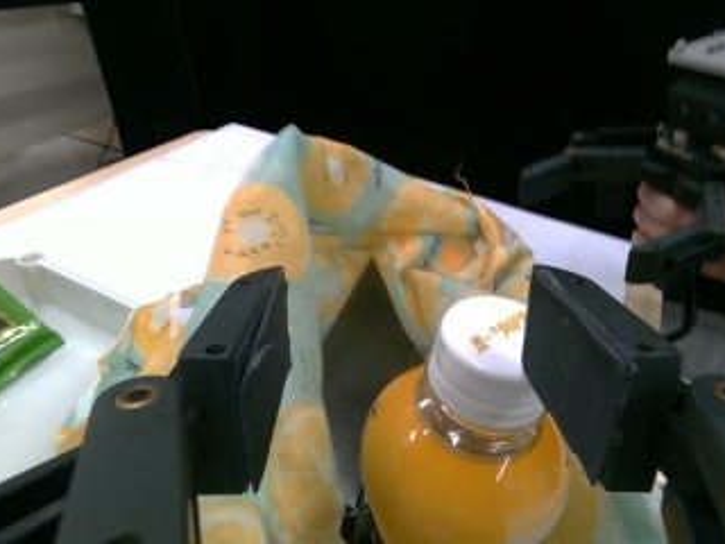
The camera sees the spot at pixel x=218, y=456 at a depth of 7.3 cm.
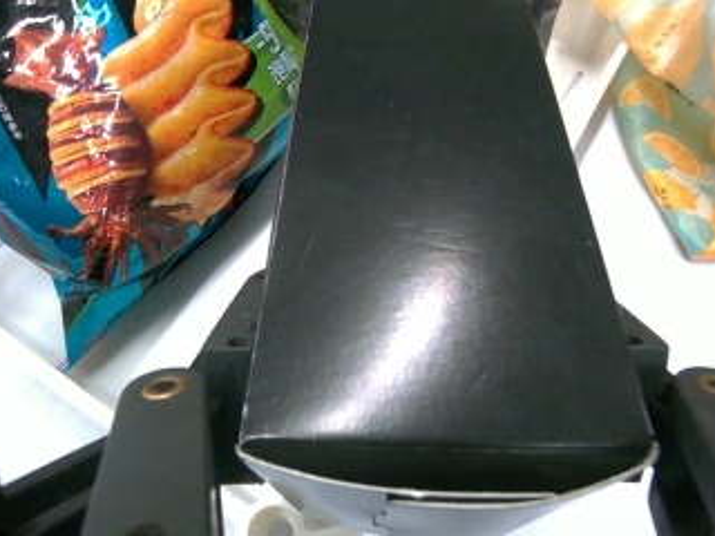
The camera sees the spot at pixel x=59, y=27 at a depth of 14.2 cm.
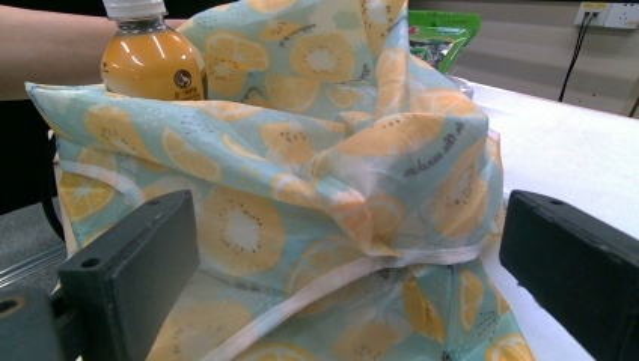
The camera sees the spot at pixel x=124, y=244 at a depth of 6.3 cm.
